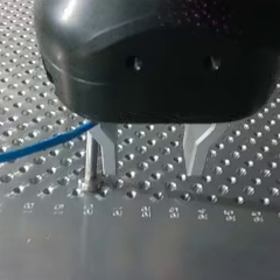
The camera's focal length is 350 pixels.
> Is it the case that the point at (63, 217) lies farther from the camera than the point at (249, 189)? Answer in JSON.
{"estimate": false}
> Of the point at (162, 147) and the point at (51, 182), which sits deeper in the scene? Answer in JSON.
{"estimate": "point at (162, 147)"}
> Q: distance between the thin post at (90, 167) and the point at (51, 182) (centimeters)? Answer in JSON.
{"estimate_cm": 3.3}
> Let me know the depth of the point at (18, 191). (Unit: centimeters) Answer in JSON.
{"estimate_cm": 24.4}
